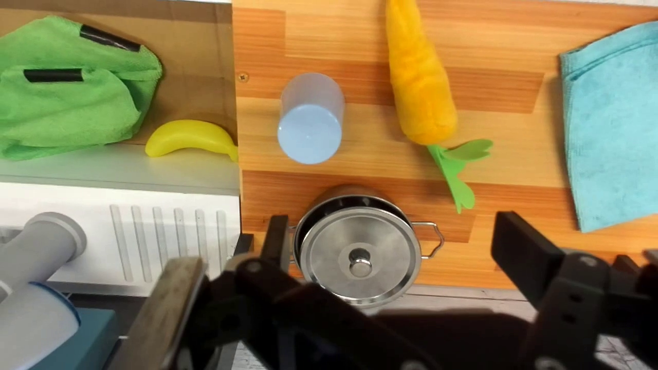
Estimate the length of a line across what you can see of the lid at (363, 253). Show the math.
Real span ~ 9.7 cm
Endpoints: (312, 226), (413, 281)
Apparent span = sqrt((413 - 312)**2 + (281 - 226)**2) = 115 px
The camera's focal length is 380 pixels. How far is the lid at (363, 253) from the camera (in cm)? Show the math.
Distance from the camera = focal length * real span / apparent span = 380 * 9.7 / 115 = 32.1 cm
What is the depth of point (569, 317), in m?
0.08
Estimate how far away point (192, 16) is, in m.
0.34
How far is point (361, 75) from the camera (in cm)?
27.4
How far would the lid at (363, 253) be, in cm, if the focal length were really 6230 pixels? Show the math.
Distance from the camera = focal length * real span / apparent span = 6230 * 9.7 / 115 = 525.5 cm
